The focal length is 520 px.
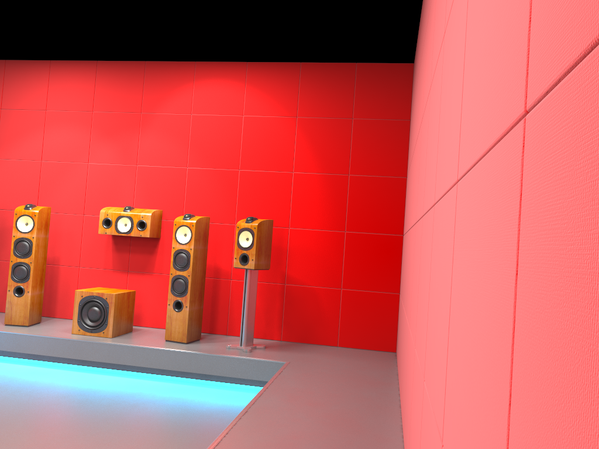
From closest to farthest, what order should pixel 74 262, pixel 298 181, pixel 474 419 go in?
pixel 474 419, pixel 298 181, pixel 74 262

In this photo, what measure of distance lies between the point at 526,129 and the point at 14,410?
346 cm

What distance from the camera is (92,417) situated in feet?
10.1

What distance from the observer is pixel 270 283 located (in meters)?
4.62

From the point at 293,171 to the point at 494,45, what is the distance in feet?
13.0

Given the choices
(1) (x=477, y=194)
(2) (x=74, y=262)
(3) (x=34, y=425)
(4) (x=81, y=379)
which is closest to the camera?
(1) (x=477, y=194)

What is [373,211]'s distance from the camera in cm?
450

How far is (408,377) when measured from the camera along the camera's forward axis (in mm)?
2275

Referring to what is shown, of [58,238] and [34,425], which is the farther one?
[58,238]

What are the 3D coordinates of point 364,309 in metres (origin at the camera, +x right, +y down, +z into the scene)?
(0.56, 0.73, 4.47)

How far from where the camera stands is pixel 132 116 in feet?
16.2

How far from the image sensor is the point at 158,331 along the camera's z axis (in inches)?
183

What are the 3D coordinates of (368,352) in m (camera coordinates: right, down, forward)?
(0.58, 1.07, 4.33)

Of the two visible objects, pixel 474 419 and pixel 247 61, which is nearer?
pixel 474 419

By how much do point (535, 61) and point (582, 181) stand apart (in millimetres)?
187

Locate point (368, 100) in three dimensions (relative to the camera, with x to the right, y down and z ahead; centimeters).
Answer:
(60, -109, 455)

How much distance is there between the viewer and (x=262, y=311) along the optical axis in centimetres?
461

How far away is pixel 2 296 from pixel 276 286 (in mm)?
2734

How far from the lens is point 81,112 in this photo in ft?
16.5

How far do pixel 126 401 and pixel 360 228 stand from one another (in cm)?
230

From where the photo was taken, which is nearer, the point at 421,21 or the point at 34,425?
the point at 34,425

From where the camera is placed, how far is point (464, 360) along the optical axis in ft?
2.55

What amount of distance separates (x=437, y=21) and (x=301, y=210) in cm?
287
